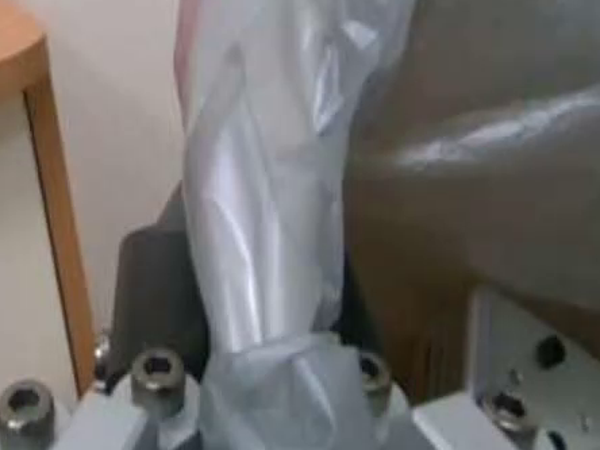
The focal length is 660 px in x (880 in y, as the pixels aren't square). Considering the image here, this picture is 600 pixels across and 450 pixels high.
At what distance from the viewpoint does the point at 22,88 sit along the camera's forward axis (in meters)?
0.252

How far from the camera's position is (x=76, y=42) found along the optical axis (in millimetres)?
597

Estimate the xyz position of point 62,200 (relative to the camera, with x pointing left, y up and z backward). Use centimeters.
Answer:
(11.2, 0.9, -29.4)

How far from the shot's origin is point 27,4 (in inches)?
22.05

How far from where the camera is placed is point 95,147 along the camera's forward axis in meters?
0.640

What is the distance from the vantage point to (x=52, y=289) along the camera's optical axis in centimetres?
30.4

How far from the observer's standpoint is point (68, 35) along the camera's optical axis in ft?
1.937

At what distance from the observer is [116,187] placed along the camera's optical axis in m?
0.667

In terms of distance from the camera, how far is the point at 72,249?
0.305 m

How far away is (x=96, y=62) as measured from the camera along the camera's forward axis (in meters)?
0.615
